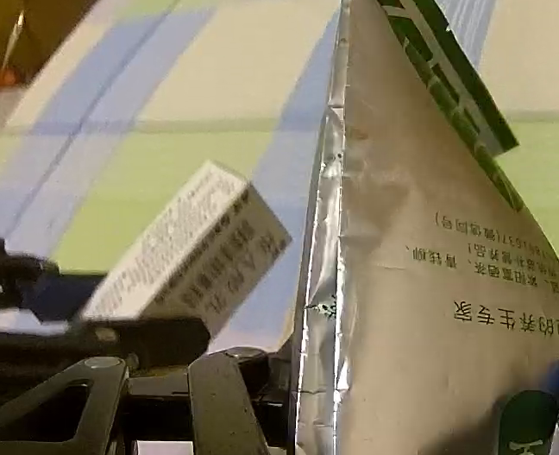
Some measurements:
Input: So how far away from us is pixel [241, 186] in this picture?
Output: The camera is separated from pixel [241, 186] by 23.1 cm.
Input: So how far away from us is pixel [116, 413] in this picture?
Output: The camera is separated from pixel [116, 413] by 8.4 cm.
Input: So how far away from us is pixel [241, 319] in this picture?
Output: The camera is separated from pixel [241, 319] by 37.6 cm.
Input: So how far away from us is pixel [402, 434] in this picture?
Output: The camera is separated from pixel [402, 434] by 9.0 cm.
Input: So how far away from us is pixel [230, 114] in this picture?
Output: The camera is separated from pixel [230, 114] by 51.0 cm.
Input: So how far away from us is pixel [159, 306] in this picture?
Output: The camera is separated from pixel [159, 306] by 22.5 cm.
